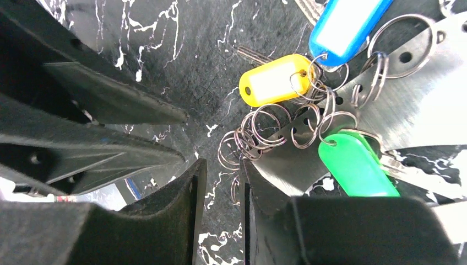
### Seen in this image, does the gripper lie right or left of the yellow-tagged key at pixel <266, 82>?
left

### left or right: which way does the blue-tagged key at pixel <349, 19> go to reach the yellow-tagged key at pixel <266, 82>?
left

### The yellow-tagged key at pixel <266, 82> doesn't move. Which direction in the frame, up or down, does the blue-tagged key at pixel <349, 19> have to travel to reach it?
down

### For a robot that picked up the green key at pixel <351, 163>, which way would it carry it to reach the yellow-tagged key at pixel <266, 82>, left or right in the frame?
left

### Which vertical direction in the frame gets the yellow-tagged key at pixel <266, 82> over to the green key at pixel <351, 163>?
down

